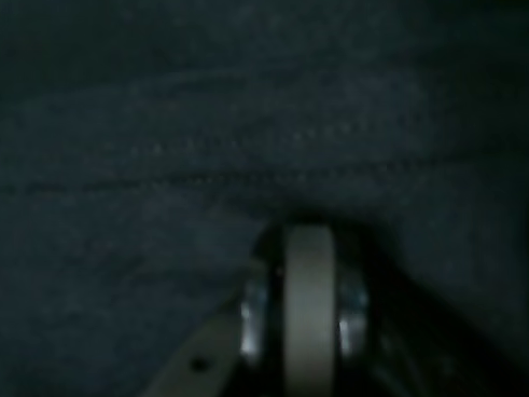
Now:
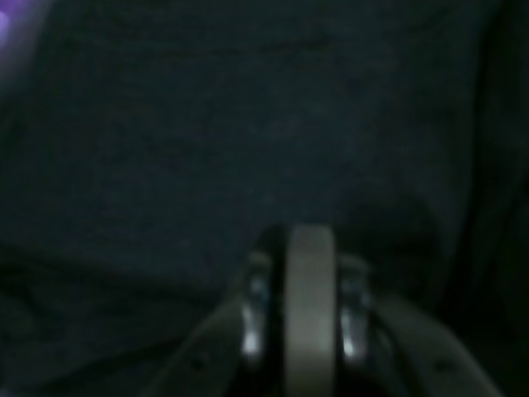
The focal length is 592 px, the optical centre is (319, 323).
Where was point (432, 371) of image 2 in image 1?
on the gripper
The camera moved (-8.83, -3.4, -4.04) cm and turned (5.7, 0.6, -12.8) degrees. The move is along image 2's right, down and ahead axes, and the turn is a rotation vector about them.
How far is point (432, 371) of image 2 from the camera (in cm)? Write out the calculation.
Same point in image 1: it moves with the camera, so can't triangulate
Depth by eye ≈ 8.2 cm
